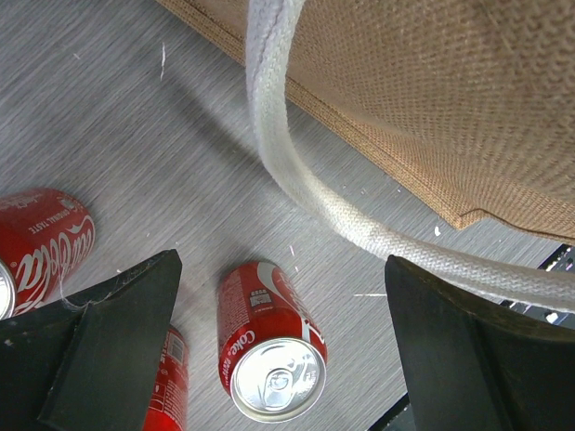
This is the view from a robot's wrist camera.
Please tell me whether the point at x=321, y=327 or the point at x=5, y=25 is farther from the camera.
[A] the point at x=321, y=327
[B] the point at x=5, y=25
[A] the point at x=321, y=327
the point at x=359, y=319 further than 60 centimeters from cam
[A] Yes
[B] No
[B] No
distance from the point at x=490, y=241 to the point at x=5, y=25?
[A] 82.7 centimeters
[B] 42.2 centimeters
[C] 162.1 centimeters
[B] 42.2 centimeters
